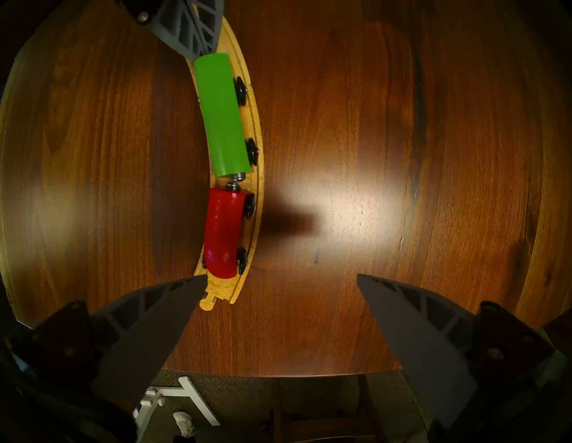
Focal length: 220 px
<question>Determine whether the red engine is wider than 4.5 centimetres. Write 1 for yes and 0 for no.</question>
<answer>0</answer>
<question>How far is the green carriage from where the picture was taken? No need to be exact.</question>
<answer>approx. 12 centimetres</answer>
